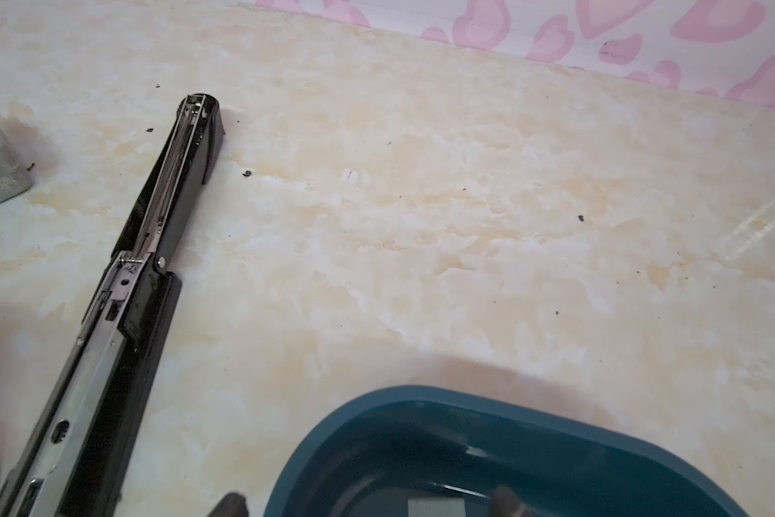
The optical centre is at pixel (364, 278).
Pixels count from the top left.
**Question:** Where does the black stapler lie, in inches, relative to the point between the gripper's closed fingertips? Use camera axes x right, y up, z backward.
**Answer:** -4.6, 0.8, -3.5

**Question:** Using camera axes x right, y up, z backward, what displacement in inches would take the gripper's fingertips to the staples?
**Answer:** 1.3, -1.8, -3.3

